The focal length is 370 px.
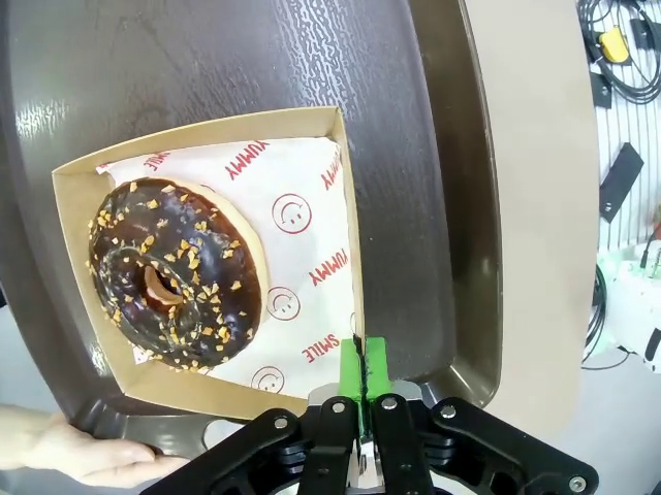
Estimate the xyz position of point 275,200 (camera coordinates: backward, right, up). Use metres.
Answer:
(-0.153, -0.023, 0.021)

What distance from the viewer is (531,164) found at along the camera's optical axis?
15.83 inches

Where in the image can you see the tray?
(444, 206)

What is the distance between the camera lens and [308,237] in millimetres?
154

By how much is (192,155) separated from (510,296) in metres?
0.44

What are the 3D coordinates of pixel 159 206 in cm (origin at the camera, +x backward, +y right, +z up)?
(-14.4, -7.1, 1.9)

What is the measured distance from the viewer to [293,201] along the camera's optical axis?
0.15m

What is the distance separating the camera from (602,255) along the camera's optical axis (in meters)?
0.58

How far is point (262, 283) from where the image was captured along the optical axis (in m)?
0.16

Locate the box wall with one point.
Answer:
(352,221)

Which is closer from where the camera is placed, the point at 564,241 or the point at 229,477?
the point at 229,477

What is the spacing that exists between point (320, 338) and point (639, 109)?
0.75 meters

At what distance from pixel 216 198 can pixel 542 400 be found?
1.984 ft

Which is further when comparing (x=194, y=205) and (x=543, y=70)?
(x=543, y=70)

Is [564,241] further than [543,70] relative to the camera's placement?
Yes

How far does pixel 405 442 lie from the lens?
85mm

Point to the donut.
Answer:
(170, 272)

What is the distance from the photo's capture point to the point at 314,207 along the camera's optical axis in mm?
151

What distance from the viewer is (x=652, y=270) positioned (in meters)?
0.53

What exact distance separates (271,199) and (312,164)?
23mm
